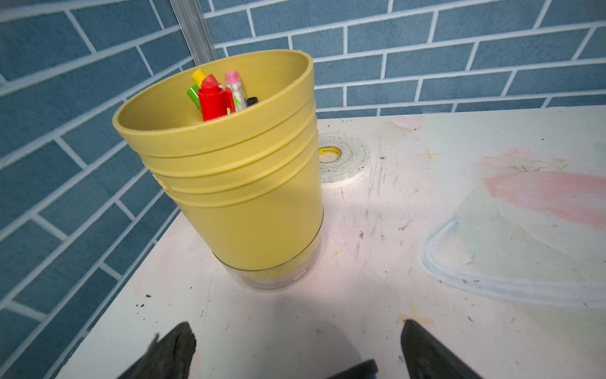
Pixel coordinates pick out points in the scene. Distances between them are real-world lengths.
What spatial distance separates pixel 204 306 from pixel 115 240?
192 mm

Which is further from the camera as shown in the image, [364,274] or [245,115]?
[364,274]

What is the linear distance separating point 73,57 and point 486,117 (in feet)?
1.813

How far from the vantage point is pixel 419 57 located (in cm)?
33.6

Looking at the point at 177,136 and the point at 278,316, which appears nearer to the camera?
the point at 177,136

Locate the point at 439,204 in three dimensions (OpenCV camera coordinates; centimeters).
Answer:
(15.5, 0.1, 22.9)

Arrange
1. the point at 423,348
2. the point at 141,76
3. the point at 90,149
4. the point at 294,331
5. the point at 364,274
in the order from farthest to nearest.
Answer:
the point at 141,76 > the point at 90,149 > the point at 364,274 > the point at 294,331 > the point at 423,348

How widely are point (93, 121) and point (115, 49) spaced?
10.1 cm

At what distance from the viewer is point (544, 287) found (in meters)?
0.164

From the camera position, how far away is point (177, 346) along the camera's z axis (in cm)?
8.1

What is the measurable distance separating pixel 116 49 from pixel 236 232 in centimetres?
33.1

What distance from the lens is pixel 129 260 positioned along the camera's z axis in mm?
308

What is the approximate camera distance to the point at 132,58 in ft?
1.006

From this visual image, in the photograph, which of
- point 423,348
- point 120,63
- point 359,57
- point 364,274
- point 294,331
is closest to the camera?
point 423,348

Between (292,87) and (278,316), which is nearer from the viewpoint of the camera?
(292,87)

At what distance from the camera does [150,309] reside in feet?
0.668

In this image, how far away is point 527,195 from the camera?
0.725ft

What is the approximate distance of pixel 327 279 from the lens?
7.62 inches

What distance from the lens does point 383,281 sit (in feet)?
0.607

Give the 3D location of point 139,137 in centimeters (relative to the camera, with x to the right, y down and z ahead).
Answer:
(-6.8, -2.6, 9.2)

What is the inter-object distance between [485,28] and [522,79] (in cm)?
9.9

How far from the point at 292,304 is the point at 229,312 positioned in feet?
0.188

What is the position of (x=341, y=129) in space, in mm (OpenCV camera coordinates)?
(78, -121, 371)
